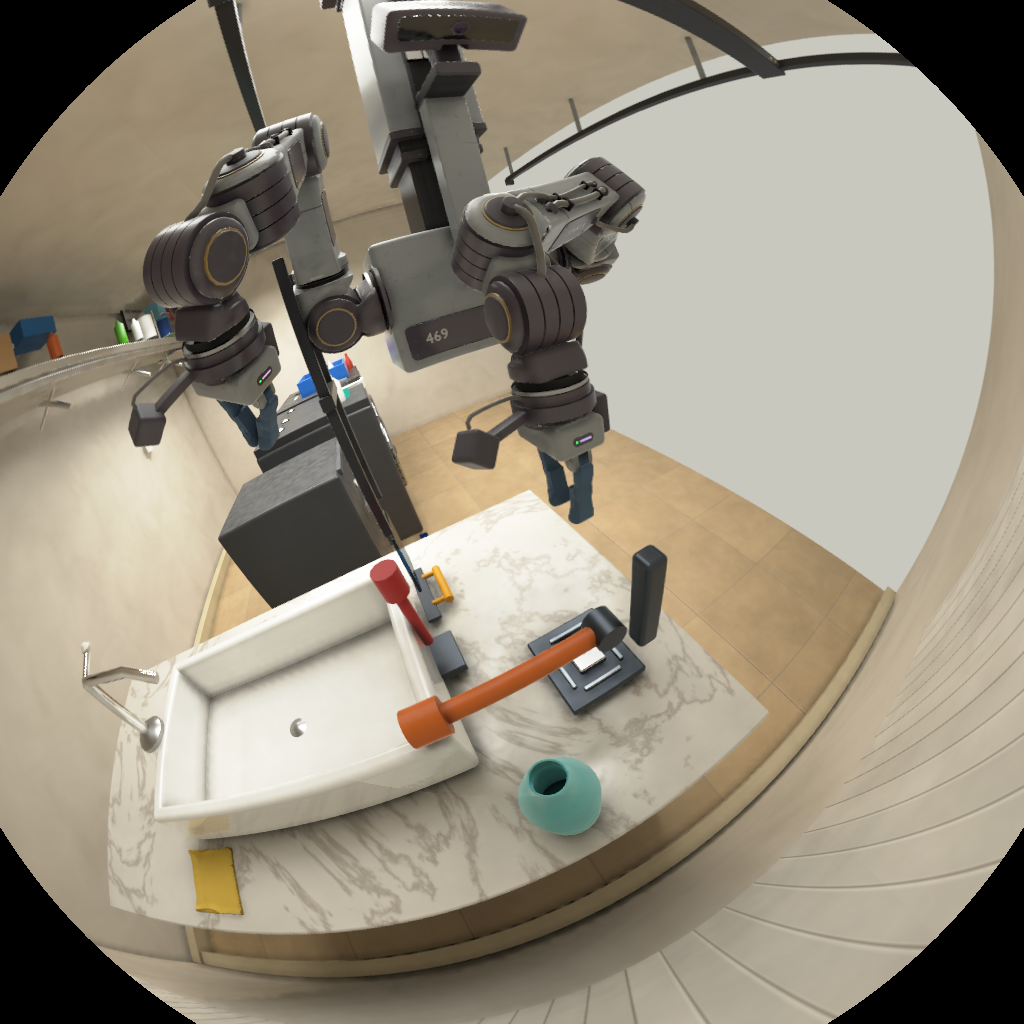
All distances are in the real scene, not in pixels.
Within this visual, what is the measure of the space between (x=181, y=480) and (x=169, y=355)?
1200mm

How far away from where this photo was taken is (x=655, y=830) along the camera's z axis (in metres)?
0.833

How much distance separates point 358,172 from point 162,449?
2.920 metres

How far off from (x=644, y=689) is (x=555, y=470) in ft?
1.316

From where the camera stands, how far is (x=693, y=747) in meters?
0.406

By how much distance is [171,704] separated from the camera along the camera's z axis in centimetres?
44.5

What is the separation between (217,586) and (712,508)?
3932mm

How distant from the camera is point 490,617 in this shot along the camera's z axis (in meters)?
0.698

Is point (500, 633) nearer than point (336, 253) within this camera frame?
No

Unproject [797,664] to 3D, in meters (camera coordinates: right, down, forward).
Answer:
(1.251, 0.668, 1.142)

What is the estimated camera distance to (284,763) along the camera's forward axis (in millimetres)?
463

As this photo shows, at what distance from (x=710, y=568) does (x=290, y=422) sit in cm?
267.9

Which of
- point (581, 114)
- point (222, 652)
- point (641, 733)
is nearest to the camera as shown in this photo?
point (641, 733)

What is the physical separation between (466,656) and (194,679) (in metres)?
0.670

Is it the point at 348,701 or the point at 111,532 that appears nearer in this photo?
the point at 348,701

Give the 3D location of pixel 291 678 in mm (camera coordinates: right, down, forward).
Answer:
(-476, 360, 625)

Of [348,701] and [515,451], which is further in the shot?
[515,451]

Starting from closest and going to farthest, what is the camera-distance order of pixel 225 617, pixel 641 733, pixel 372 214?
pixel 641 733
pixel 225 617
pixel 372 214

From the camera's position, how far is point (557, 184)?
0.236 meters

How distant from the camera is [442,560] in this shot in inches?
34.10

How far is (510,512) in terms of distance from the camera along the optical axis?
96.6 cm

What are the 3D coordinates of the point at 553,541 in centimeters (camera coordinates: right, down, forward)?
(9.7, 6.9, 83.9)

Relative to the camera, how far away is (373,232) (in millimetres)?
2958
